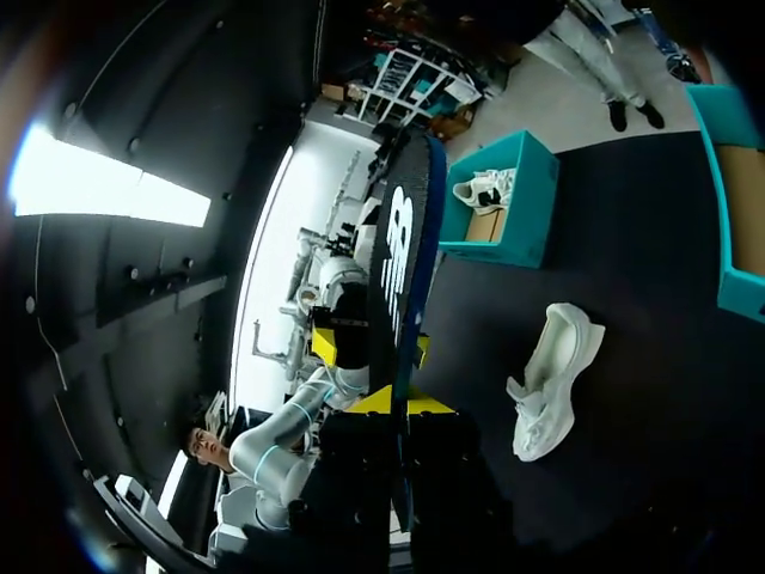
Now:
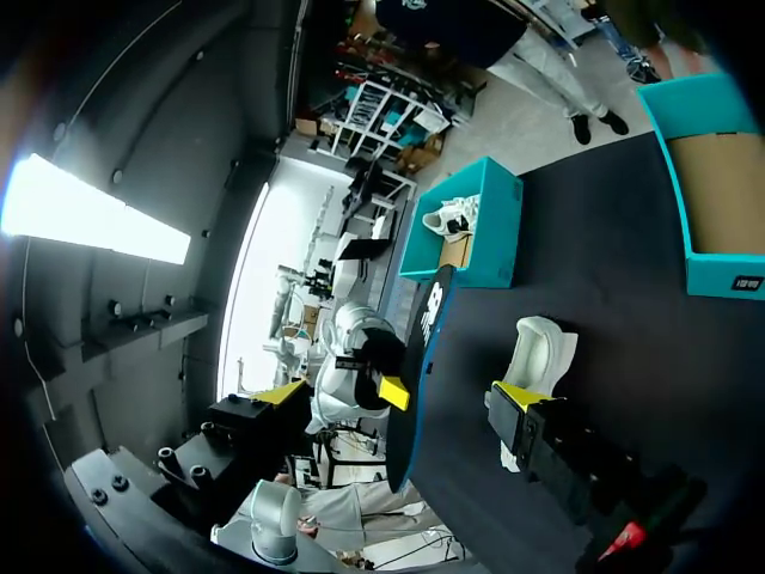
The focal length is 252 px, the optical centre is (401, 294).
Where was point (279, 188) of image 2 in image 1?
[303, 152]
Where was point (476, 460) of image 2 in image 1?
[486, 444]
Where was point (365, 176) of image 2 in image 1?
[392, 142]
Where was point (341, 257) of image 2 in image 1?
[365, 222]
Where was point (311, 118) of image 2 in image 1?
[338, 84]
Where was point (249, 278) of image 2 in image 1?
[270, 240]
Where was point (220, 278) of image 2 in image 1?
[240, 240]
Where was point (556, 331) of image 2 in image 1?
[585, 322]
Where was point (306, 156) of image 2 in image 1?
[332, 120]
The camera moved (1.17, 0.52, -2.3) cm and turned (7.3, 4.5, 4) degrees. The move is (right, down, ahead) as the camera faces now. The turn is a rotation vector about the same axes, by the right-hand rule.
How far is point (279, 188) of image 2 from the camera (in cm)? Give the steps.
In image 1: (303, 152)
Lens distortion: too large to triangulate
Depth ≈ 422.2 cm
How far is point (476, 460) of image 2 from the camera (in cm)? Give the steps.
In image 1: (486, 444)
Lens distortion: too large to triangulate
Depth ≈ 47.7 cm
